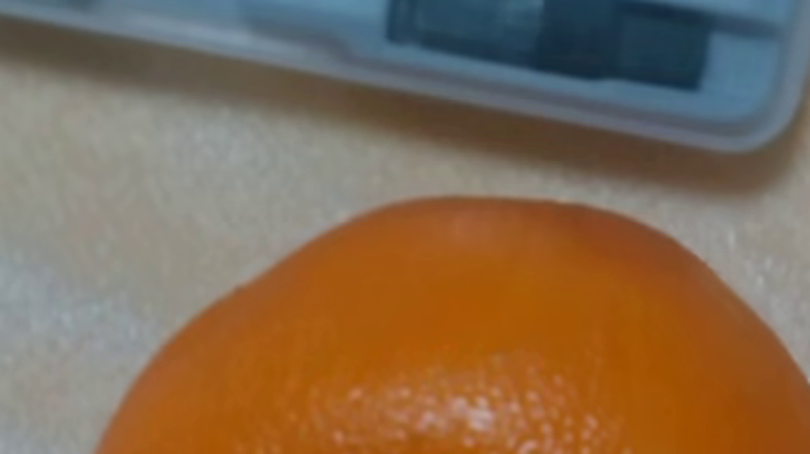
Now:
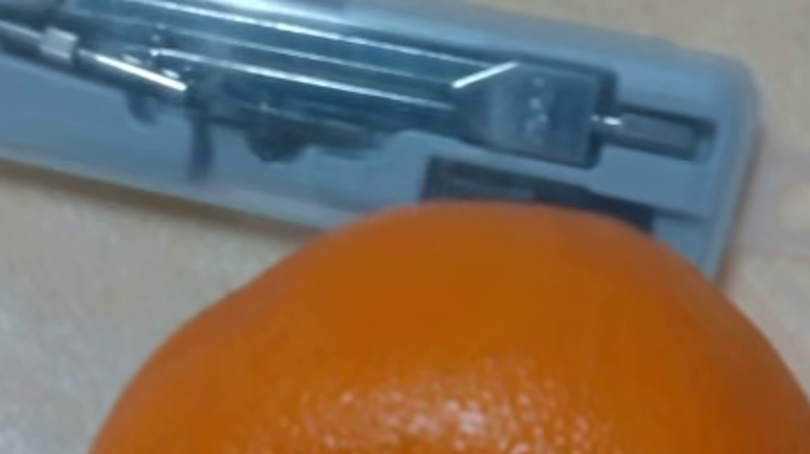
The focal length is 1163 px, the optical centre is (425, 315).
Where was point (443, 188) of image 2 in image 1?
[417, 0]
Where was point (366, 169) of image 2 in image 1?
out of view
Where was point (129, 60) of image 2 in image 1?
out of view
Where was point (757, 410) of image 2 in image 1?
on the gripper
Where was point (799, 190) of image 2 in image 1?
out of view
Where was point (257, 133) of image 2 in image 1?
out of view
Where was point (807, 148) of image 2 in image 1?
out of view
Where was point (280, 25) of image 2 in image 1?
out of view
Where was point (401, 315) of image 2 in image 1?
moved
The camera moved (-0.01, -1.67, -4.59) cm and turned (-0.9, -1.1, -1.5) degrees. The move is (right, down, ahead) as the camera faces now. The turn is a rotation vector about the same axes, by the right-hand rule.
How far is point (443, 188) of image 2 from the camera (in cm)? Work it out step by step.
Same point in image 1: (417, 0)
Lens distortion: small
Corrected for the turn = (417, 0) rotated by (0.9, 1.1, 1.5) degrees = (448, -20)
Disparity in y = -20 - 188 = -208 px
Pixels from centre = -20 - 315 = -335 px
Depth = (focal length * move down - pixels from centre * move ahead) / disparity = (1163 * (-1.67) - (-335) * (-4.59)) / (-208) = (-1942.21 - 1537.65) / (-208) = -3479.86 / (-208) = 16.7 cm
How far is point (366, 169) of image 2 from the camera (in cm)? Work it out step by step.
Same point in image 1: out of view, so can't triangulate
Depth by eye ≈ 16.9 cm
